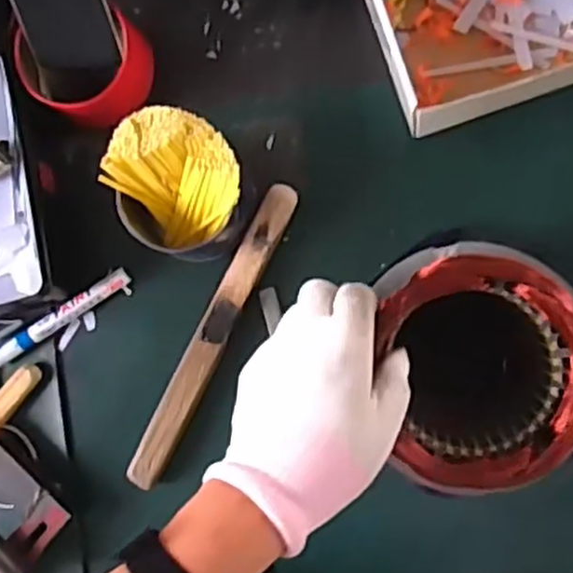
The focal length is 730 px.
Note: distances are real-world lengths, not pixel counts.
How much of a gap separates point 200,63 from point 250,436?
0.38 metres

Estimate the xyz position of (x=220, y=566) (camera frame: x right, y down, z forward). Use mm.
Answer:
(-34, 142, 376)

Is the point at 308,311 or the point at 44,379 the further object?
the point at 44,379

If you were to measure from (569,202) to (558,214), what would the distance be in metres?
0.01

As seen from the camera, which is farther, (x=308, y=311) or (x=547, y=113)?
(x=547, y=113)

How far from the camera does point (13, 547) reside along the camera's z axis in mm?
624

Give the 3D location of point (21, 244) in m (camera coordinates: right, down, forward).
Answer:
(-0.226, -0.036, 0.625)

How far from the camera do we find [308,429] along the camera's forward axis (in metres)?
0.40

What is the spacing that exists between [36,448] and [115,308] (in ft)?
0.47

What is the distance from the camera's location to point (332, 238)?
62.8 centimetres

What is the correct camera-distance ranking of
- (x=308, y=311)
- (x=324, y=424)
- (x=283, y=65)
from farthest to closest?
(x=283, y=65) > (x=308, y=311) > (x=324, y=424)

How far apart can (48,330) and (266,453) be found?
0.32 meters

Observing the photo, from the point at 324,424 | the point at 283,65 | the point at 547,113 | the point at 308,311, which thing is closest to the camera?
the point at 324,424

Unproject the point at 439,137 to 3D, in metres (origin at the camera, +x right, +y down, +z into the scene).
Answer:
(0.126, -0.123, 0.604)

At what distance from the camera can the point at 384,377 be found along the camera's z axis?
0.43m

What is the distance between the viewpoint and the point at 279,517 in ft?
1.26

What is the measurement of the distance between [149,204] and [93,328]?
5.33 inches

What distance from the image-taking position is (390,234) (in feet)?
2.03

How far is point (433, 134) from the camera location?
0.60 m

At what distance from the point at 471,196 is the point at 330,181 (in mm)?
119

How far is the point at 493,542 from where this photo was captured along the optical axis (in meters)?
0.61

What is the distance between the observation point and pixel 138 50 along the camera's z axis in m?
0.63
